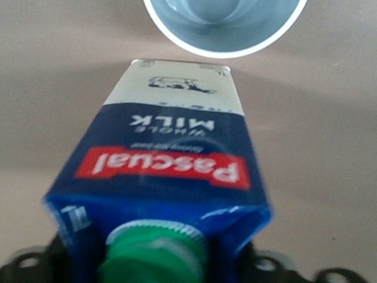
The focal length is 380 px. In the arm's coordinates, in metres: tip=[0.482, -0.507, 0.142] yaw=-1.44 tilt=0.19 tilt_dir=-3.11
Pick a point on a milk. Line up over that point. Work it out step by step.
Milk: pixel (167, 163)
Going straight down, the gripper lands at: (171, 124)
Gap right in the image ≈ 0.007 m
Gap up in the image ≈ 0.046 m (as if seen from straight overhead; perspective puts the point's pixel below the landing spot)
Image right, in the arm's axes = (cos(yaw), sin(yaw)) = (cos(-1.44), sin(-1.44)) = (0.130, -0.991)
Image up, in the arm's axes = (-sin(yaw), cos(yaw)) = (0.991, 0.130)
Move = gap right × image right + gap up × image up = 0.007 × (0.130, -0.991) + 0.046 × (0.991, 0.130) = (0.046, -0.001) m
New position = tip + move = (0.482, -0.507) + (0.046, -0.001) = (0.528, -0.508) m
Distance to move = √(0.046² + (-0.001)²) = 0.046 m
Lined up before moving (within 0.02 m)? 0.046 ≥ 0.02, so no
